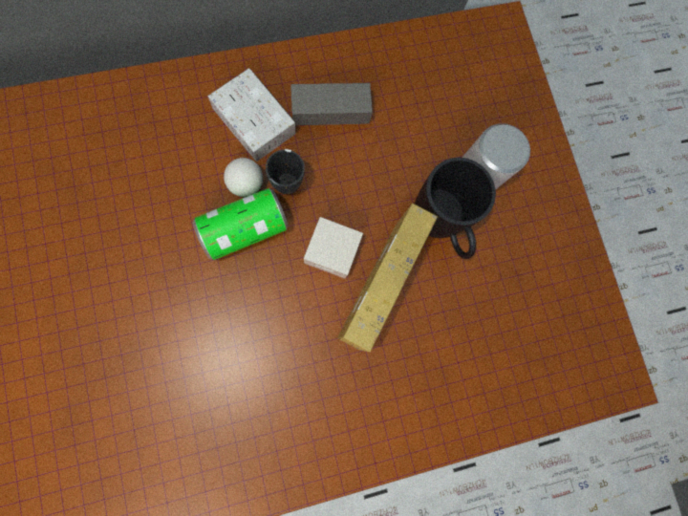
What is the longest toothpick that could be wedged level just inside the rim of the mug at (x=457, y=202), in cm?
Around 8.6 cm.
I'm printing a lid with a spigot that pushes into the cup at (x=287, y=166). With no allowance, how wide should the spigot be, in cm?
Around 5.0 cm.
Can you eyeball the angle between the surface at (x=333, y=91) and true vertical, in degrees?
Around 90°.
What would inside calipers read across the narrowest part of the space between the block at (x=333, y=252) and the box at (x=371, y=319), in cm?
Around 3.1 cm.
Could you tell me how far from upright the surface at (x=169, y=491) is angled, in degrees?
Around 90°.
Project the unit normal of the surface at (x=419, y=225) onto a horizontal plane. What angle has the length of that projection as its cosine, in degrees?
Around 90°.
